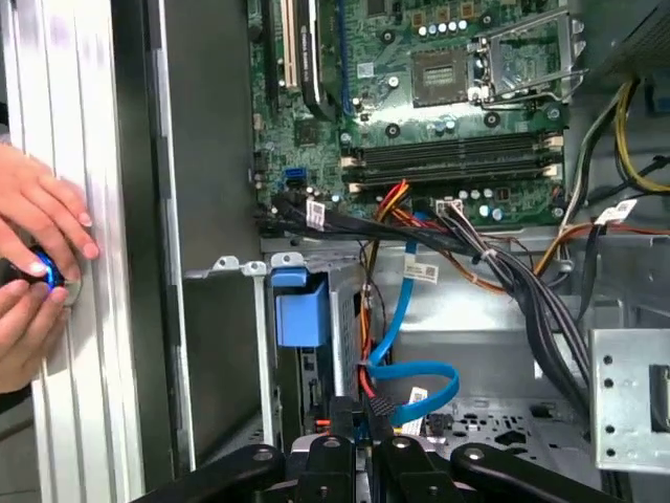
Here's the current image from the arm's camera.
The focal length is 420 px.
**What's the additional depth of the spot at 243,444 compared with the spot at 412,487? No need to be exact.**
7 inches

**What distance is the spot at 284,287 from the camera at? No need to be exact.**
8 inches

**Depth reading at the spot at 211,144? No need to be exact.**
11 inches

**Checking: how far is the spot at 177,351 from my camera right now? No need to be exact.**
8 inches

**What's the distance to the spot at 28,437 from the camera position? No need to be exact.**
53 inches

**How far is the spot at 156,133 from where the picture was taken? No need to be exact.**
8 inches

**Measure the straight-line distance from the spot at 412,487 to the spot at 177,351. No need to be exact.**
6 inches

